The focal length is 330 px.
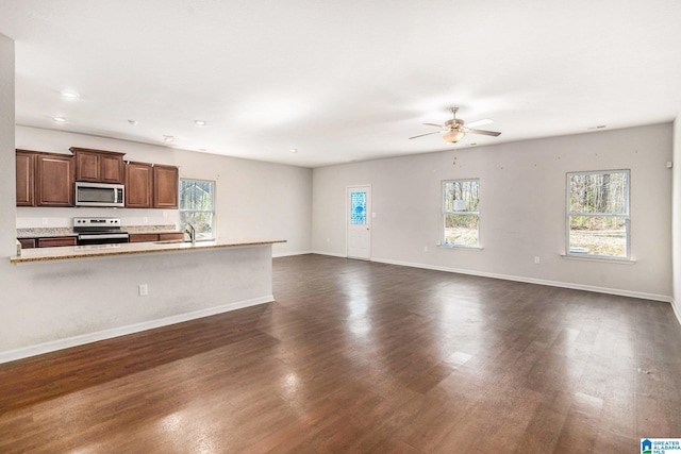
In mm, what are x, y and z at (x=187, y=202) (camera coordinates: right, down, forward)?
(-3486, -559, 7535)

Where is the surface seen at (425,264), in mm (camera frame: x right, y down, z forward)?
(1961, 863, 7652)

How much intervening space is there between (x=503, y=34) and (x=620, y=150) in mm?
4189

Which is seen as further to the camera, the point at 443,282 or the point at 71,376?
the point at 443,282

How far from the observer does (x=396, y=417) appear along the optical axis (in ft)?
6.82

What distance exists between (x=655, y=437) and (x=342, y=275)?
508cm

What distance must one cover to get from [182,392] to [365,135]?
485 cm

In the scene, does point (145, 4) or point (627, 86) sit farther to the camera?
point (627, 86)

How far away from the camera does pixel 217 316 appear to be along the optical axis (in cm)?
408

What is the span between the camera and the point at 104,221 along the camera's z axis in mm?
6105

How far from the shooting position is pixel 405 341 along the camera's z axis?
10.8 ft

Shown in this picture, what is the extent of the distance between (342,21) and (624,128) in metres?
5.25

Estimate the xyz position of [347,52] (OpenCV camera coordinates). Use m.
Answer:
(0.06, -1.53, 2.89)

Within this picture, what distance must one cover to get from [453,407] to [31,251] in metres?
3.93

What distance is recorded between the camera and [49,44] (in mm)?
2783

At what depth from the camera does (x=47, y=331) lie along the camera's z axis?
9.97 feet

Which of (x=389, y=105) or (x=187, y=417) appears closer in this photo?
(x=187, y=417)

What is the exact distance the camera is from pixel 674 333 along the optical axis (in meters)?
3.62

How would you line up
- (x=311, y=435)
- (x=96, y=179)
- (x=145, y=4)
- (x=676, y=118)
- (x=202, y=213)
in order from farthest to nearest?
(x=202, y=213) → (x=96, y=179) → (x=676, y=118) → (x=145, y=4) → (x=311, y=435)

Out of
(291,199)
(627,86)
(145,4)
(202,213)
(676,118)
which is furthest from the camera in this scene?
(291,199)

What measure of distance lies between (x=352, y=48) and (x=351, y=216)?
21.5ft

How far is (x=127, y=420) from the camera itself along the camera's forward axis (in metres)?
2.03

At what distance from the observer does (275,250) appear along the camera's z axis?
918 cm
